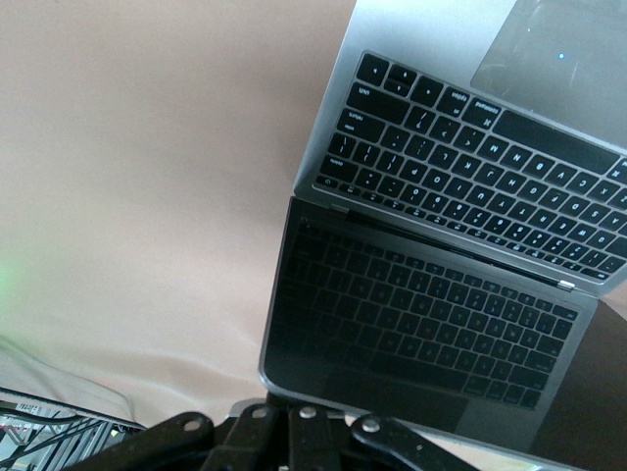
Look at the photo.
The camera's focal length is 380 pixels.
- Tell me which of the keyboard located at (x=471, y=168) and the point at (x=318, y=394) is more distant from the lens.
- I think the keyboard located at (x=471, y=168).
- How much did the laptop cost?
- The photo can't show what the laptop cost, so I can't tell.
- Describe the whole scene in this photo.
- An open silver laptop with black keys lies at an angle on a pale, slightly wrinkled surface, and its dark, glossy screen reflects the keyboard. Black gripper parts reach in along the bottom edge, and some cables and metal bars can be seen in the lower left corner.
- What's the distance to the point at (x=220, y=308) from the camera position?
- The point at (x=220, y=308) sits about 15.9 inches away.
- From the camera, how far is the point at (x=272, y=320)?
- The point at (x=272, y=320) sits about 7.5 inches away.
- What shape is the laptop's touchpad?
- A rounded rectangle
